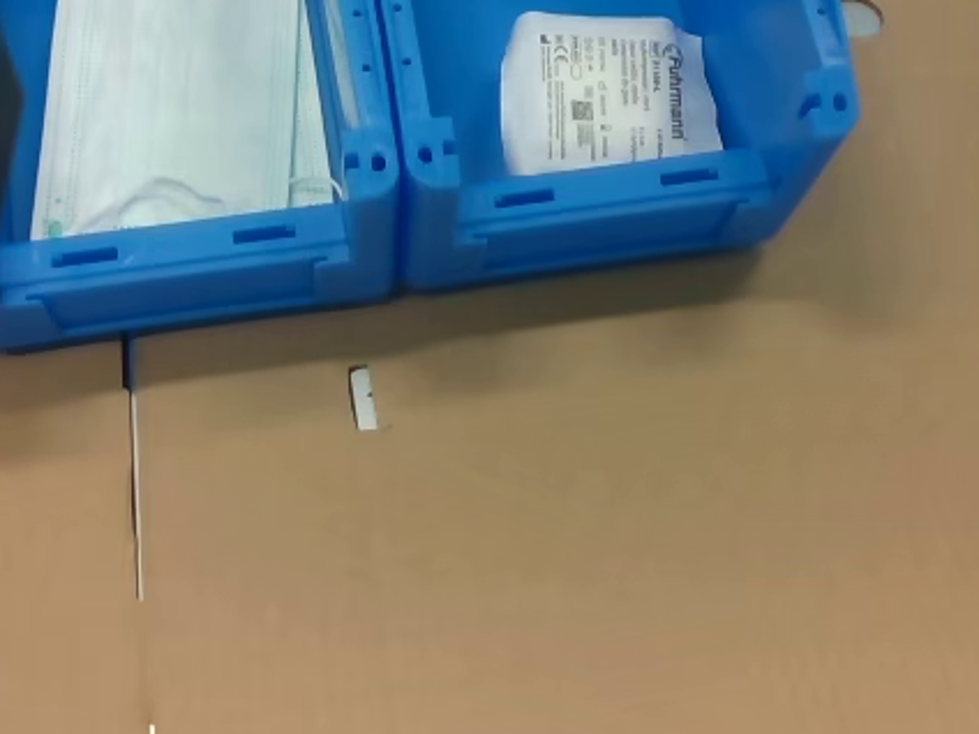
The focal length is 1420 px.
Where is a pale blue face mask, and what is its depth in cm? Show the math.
Location: (174, 26)
Opposite edges: (54, 38), (310, 38)
Size in the image = 310 − 54 = 256 px
Real size ≈ 9.9 cm
Depth = focal length × real size ÷ size in the image = 1420 × 9.9 ÷ 256 = 54.9 cm
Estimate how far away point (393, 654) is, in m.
0.464
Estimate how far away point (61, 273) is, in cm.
47.2
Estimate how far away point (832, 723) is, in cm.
45.8
